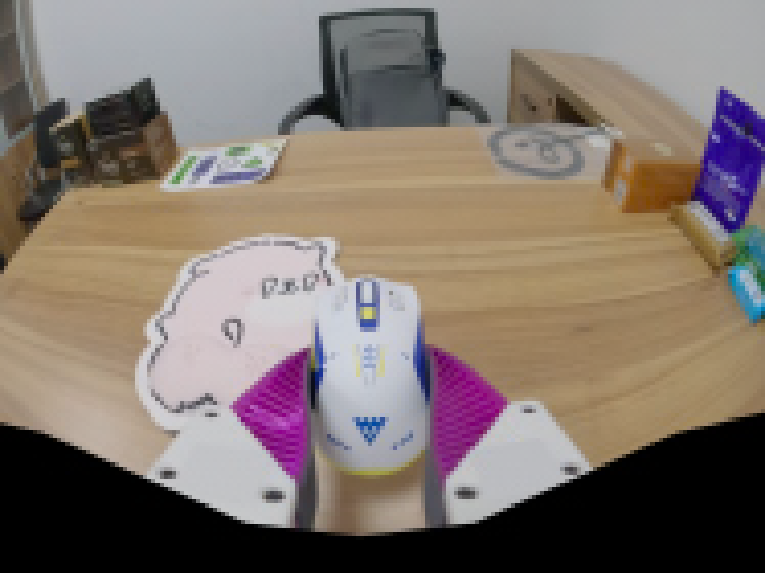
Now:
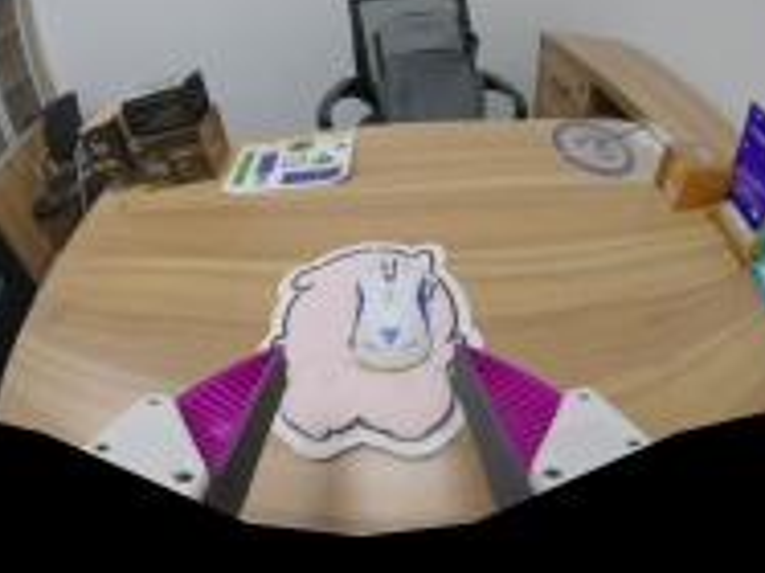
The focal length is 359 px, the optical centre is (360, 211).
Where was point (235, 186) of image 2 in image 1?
[172, 184]
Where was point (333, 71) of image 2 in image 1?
[302, 88]
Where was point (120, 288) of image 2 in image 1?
[61, 269]
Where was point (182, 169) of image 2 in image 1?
[130, 169]
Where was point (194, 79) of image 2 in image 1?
[144, 85]
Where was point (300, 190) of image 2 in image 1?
[224, 189]
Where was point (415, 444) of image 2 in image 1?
hidden
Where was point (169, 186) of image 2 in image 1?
[120, 184]
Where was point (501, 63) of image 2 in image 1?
[473, 84]
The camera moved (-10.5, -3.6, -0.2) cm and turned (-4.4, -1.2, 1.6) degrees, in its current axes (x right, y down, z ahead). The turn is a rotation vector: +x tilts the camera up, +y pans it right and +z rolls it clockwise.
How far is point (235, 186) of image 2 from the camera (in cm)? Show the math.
Match in image 1: (172, 184)
Lens distortion: too large to triangulate
Estimated depth ≈ 53.2 cm
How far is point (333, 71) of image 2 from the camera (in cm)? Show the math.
Match in image 1: (302, 88)
Lens distortion: too large to triangulate
Estimated depth ≈ 157.1 cm
